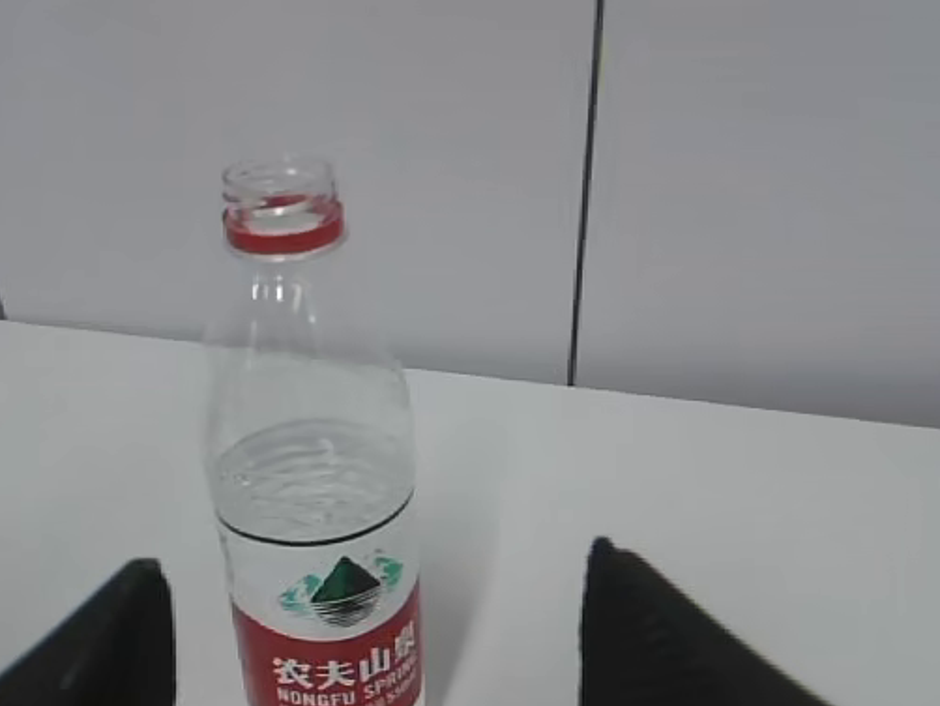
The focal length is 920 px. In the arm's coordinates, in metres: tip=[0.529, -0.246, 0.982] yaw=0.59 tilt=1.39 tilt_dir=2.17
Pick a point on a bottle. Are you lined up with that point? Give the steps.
Bottle: at (321, 564)
Where the gripper would land if lowered vertically: below the picture
Offset right in the picture ≈ -0.016 m
Offset up in the picture ≈ 0.113 m
Picture right, in the arm's axes = (cos(yaw), sin(yaw)) = (cos(0.59), sin(0.59)) = (0.831, 0.556)
Picture up, in the arm's axes = (-sin(yaw), cos(yaw)) = (-0.556, 0.831)
Move = offset right · picture right + offset up · picture up = -0.016 · (0.831, 0.556) + 0.113 · (-0.556, 0.831) = (-0.076, 0.085) m
Target = tip + move = (0.529, -0.246) + (-0.076, 0.085) = (0.453, -0.161) m
Length of the move = √((-0.076)² + 0.085²) = 0.114 m
Lined up (within 0.02 m)? 0.114 ≥ 0.02, so no
